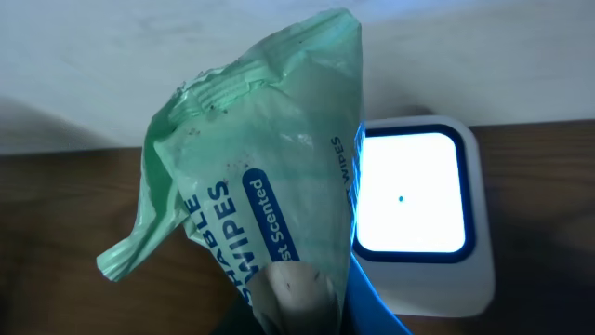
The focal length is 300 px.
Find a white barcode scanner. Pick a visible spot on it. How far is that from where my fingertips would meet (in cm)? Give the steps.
Where the fingertips would meet: pixel (294, 277), depth ≈ 9.5 cm
White barcode scanner: pixel (422, 249), depth ≈ 17.3 cm
Ahead = object depth − fingertip depth = 17.3 − 9.5 = 7.8 cm
Right of the fingertips ≈ 7.4 cm
Down from the fingertips ≈ 1.3 cm
Total distance = √(ahead² + right² + down²) = √(7.8² + 7.4² + 1.3²) = 10.8 cm
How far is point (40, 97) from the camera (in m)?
0.309
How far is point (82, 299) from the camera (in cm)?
29.4
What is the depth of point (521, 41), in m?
0.187
